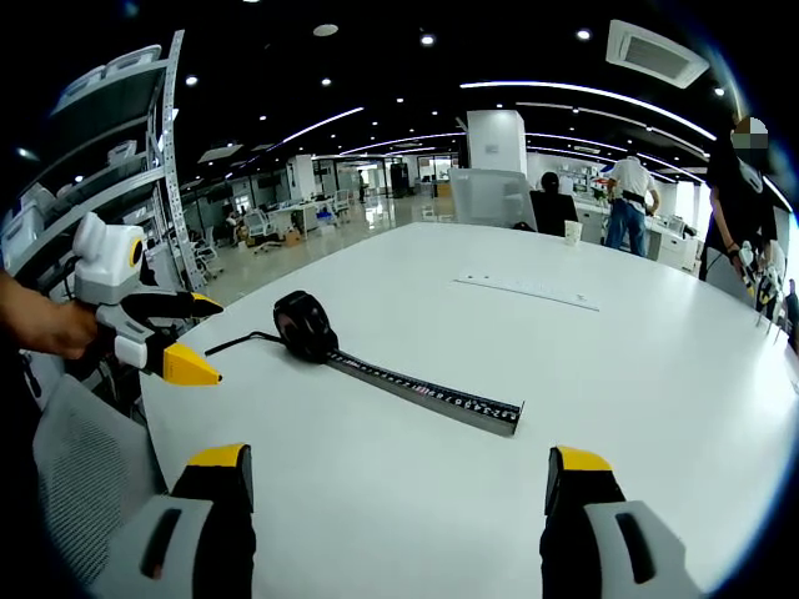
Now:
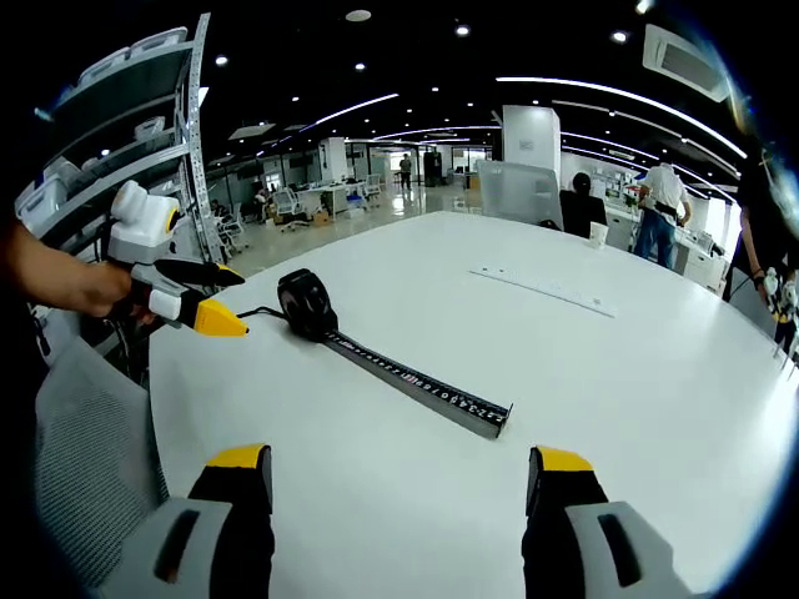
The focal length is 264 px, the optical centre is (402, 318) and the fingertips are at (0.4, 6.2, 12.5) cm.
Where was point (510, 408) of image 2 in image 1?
[522, 406]
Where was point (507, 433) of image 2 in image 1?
[521, 429]
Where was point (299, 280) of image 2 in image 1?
[296, 302]
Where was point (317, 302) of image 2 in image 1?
[317, 323]
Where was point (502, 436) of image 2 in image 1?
[517, 432]
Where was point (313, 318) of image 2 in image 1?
[314, 340]
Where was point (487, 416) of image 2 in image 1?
[502, 415]
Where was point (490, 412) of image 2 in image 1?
[503, 412]
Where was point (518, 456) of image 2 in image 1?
[533, 449]
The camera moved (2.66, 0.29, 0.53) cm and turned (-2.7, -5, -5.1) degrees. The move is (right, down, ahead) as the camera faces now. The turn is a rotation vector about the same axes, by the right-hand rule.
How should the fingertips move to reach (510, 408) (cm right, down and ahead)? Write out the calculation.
Same point in image 1: (522, 406)
Lens distortion: too large to triangulate
Depth ≈ 19.7 cm
Right of the camera ≈ 8.9 cm
Down from the camera ≈ 7.5 cm
Offset = (right, down, depth) − fingertips = (8.9, 7.5, 19.7) − (0.4, 6.2, 12.5) = (8.5, 1.3, 7.2) cm
Between the fingers? no
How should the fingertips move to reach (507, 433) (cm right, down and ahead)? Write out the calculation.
Same point in image 1: (521, 429)
Lens distortion: too large to triangulate
Depth ≈ 19.5 cm
Right of the camera ≈ 8.8 cm
Down from the camera ≈ 9.7 cm
Offset = (right, down, depth) − fingertips = (8.8, 9.7, 19.5) − (0.4, 6.2, 12.5) = (8.4, 3.5, 7.0) cm
Between the fingers? no
